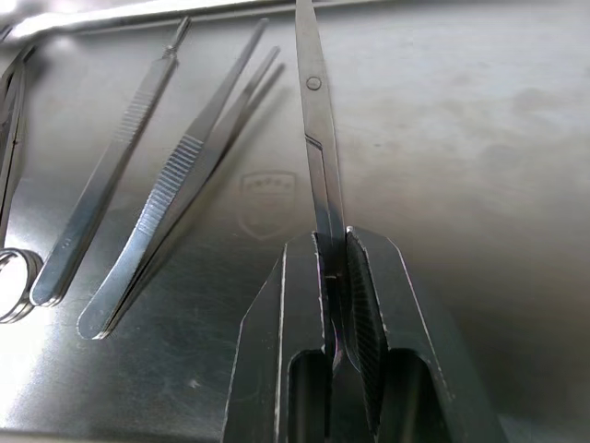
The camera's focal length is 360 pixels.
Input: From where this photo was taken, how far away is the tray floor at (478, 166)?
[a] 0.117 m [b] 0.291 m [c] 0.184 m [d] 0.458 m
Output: a
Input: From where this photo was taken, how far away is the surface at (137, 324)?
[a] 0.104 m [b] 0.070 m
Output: a
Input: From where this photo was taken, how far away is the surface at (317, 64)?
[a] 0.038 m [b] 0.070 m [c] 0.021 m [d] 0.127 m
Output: d
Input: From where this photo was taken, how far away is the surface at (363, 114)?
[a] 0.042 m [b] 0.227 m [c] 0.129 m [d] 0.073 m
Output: c
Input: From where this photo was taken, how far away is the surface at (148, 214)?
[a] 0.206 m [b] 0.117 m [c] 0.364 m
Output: b
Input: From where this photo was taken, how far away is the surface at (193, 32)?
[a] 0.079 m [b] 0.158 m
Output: b
